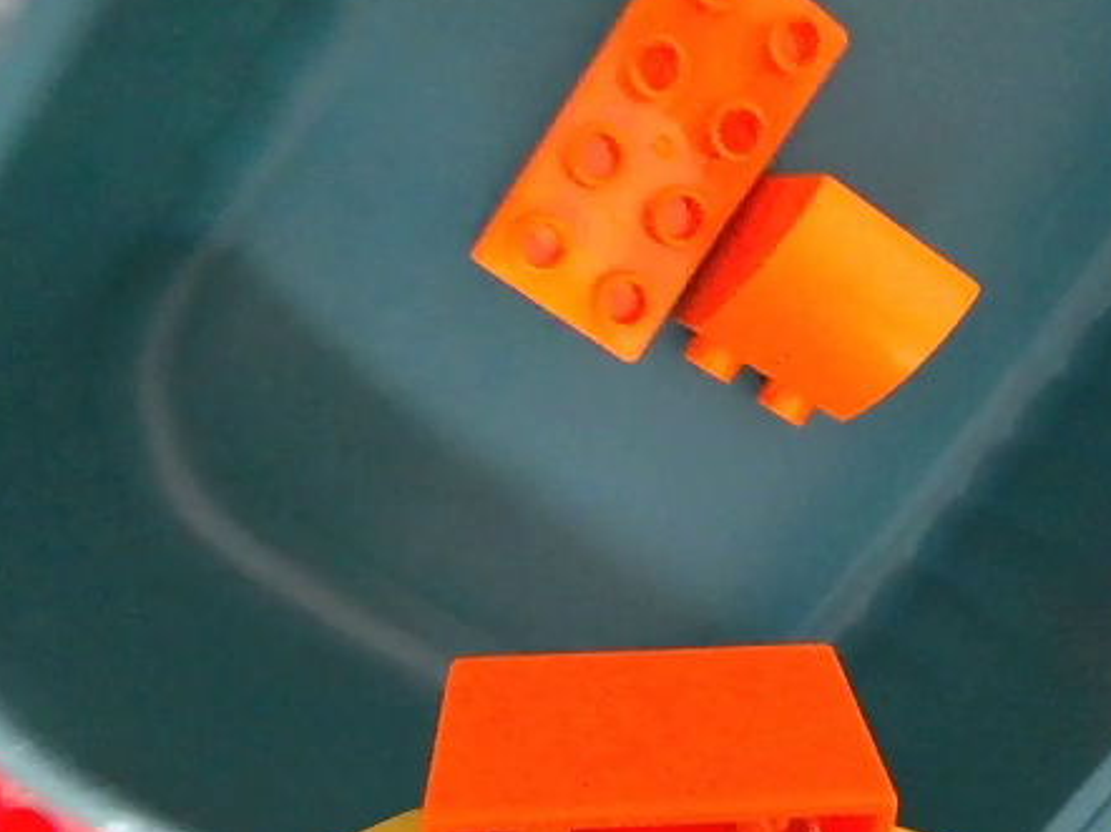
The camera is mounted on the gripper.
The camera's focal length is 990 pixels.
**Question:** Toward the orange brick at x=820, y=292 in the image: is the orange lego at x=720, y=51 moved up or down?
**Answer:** Down.

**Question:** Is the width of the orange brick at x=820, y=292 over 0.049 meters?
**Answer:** No.

